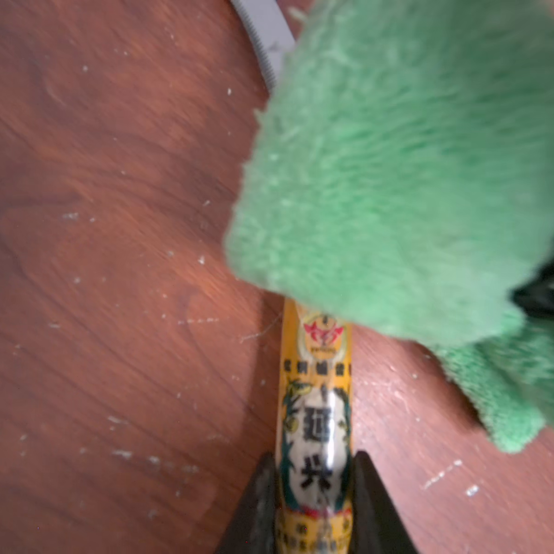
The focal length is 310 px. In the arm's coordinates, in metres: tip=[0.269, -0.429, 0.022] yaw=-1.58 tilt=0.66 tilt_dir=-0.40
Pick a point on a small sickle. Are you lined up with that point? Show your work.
Small sickle: pixel (313, 408)
Spot straight below the gripper: (316, 462)
Gap right in the picture: about -0.006 m
Gap up in the picture: about 0.019 m
Picture right, in the arm's axes = (cos(yaw), sin(yaw)) = (cos(-1.58), sin(-1.58)) = (-0.009, -1.000)
Picture up, in the arm's axes = (-sin(yaw), cos(yaw)) = (1.000, -0.009)
Move = gap right * picture right + gap up * picture up = -0.006 * (-0.009, -1.000) + 0.019 * (1.000, -0.009) = (0.019, 0.006) m
New position = tip + move = (0.269, -0.429) + (0.019, 0.006) = (0.288, -0.423) m
Distance to move = sqrt(0.019^2 + 0.006^2) = 0.01992 m
Lined up (within 0.02 m)? 0.01992 < 0.02, so yes
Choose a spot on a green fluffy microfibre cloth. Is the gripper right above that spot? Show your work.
Green fluffy microfibre cloth: pixel (397, 182)
Spot straight below the gripper: (316, 462)
Gap right in the picture: about 0.004 m
Gap up in the picture: about 0.064 m
Picture right, in the arm's axes = (cos(yaw), sin(yaw)) = (cos(-1.58), sin(-1.58)) = (-0.009, -1.000)
Picture up, in the arm's axes = (-sin(yaw), cos(yaw)) = (1.000, -0.009)
Move = gap right * picture right + gap up * picture up = 0.004 * (-0.009, -1.000) + 0.064 * (1.000, -0.009) = (0.064, -0.005) m
New position = tip + move = (0.269, -0.429) + (0.064, -0.005) = (0.333, -0.434) m
Distance to move = sqrt(0.064^2 + (-0.005)^2) = 0.064 m
Lined up (within 0.02 m)? 0.064 >= 0.02, so no
